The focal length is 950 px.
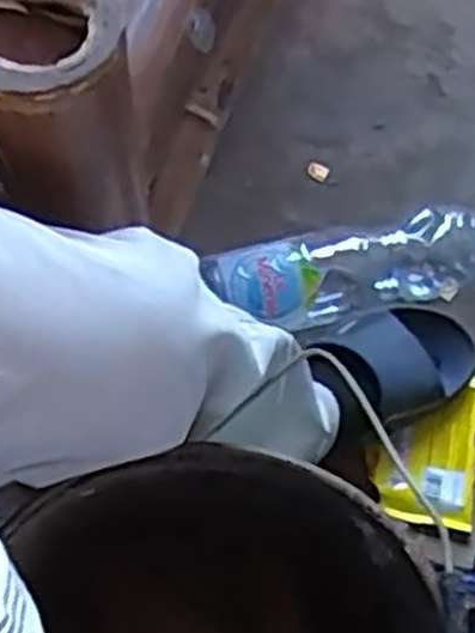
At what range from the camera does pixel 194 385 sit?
18.45 inches

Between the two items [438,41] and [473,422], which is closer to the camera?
[473,422]

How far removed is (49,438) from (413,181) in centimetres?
61.6

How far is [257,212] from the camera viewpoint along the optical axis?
3.295ft

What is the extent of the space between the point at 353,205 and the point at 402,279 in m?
0.100

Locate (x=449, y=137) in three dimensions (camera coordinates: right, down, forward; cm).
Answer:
(21.8, -18.4, 102.6)

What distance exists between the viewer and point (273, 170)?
39.96 inches

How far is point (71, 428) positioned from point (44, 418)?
1.8cm

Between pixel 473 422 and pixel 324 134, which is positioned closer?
pixel 473 422

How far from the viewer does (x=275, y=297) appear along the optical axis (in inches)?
34.91

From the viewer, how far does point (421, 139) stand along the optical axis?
1.021 metres

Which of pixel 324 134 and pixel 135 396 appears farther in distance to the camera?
pixel 324 134

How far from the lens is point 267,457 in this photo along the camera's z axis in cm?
52.0

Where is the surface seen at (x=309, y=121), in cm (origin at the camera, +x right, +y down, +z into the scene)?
(7.4, -20.5, 104.1)

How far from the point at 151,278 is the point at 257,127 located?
2.070 ft

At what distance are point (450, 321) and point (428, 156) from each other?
184mm

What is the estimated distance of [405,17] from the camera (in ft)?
3.457

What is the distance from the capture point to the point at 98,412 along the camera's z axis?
451 mm

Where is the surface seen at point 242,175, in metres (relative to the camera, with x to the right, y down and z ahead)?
(0.004, -0.146, 1.014)

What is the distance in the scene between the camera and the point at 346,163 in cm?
100.0

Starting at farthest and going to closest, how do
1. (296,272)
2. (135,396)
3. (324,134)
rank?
(324,134)
(296,272)
(135,396)

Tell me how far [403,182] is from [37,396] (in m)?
0.631

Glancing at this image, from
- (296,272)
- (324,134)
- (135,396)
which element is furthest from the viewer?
(324,134)
